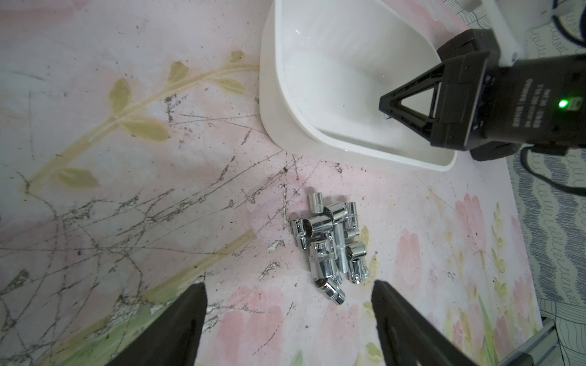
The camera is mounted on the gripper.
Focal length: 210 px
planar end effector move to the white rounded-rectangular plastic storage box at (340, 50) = right by 0.063 metres and up by 0.106 metres
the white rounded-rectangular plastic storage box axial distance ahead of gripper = 0.230 metres
